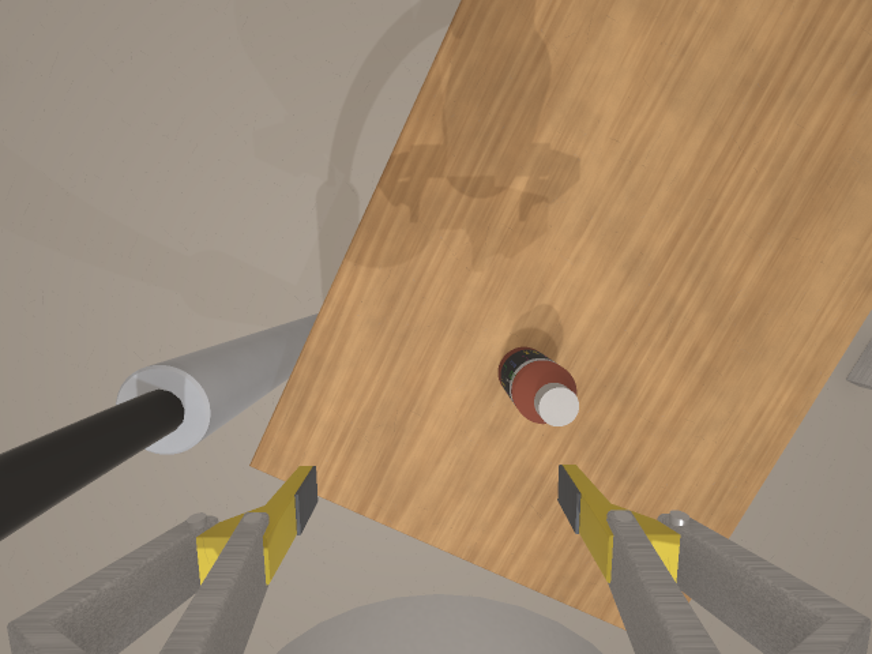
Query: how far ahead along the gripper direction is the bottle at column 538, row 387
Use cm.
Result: About 15.8cm
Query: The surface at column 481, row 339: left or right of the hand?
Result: Right
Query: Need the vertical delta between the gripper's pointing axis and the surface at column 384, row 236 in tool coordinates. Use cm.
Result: Up: 11.1cm
